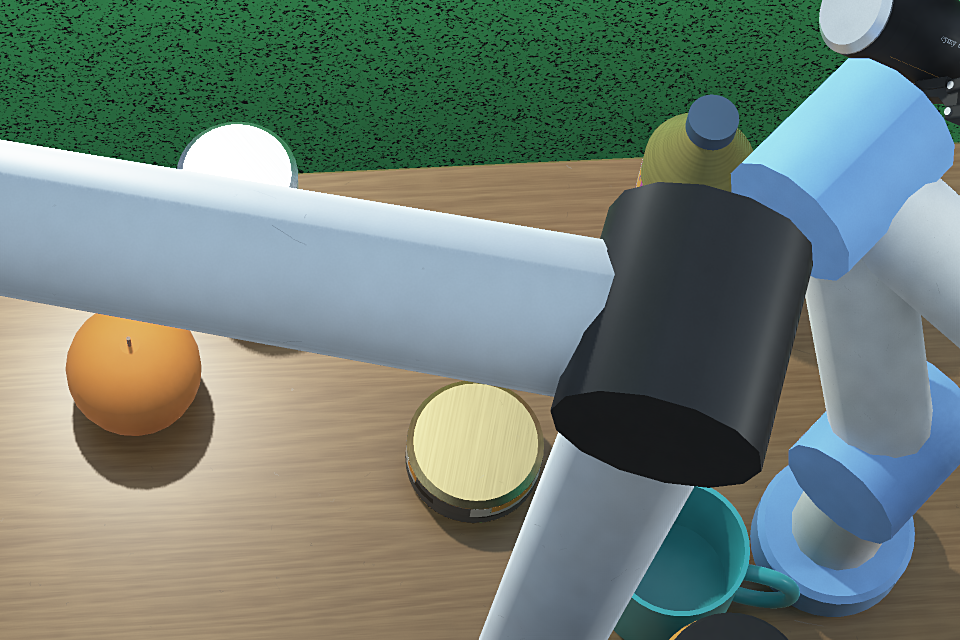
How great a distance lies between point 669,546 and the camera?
1.548 meters

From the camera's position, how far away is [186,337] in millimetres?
1525

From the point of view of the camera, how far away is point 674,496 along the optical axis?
92.5 cm

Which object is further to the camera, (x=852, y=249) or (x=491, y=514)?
(x=491, y=514)

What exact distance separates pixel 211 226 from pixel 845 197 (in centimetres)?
41.0

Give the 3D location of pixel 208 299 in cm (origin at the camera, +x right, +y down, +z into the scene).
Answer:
(-9.4, -0.7, 86.1)

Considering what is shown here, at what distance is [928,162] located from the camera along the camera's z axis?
3.922 ft

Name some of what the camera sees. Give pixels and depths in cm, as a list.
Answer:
- can (474, 451): 153.3 cm

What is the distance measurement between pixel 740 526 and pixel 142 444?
0.377 m

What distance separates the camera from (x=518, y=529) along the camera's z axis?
1.551 meters

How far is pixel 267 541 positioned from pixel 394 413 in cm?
11.6

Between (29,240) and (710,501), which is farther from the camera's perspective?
(710,501)

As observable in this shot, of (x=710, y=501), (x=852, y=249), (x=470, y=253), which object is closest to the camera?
(x=470, y=253)

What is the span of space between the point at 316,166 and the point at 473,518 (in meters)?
0.944

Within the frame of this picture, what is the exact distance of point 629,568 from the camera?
1.005 meters

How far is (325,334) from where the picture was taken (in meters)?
0.855

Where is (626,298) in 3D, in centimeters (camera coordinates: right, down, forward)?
(4.8, -0.7, 81.5)

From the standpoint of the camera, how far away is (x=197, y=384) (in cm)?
153.3
